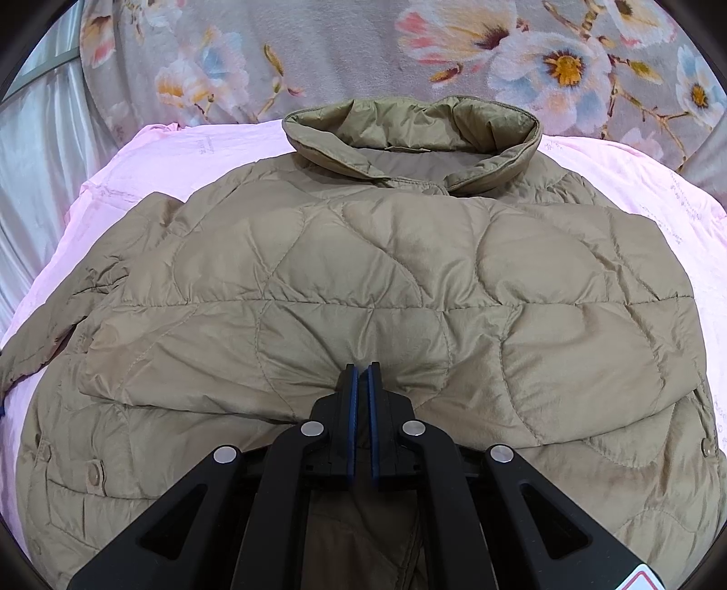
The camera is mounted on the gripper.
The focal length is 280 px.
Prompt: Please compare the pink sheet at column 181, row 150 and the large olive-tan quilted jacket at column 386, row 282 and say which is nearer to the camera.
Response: The large olive-tan quilted jacket

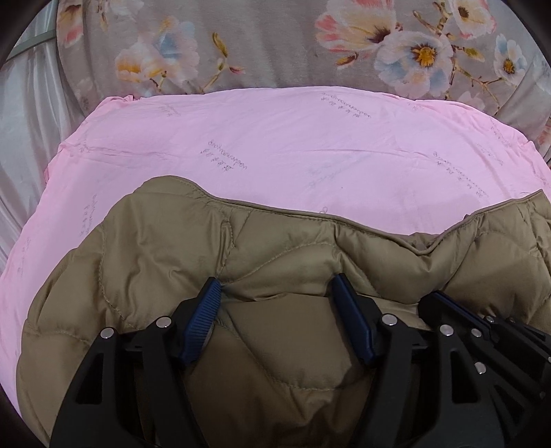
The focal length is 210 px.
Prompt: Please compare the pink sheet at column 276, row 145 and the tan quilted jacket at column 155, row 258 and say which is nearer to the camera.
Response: The tan quilted jacket

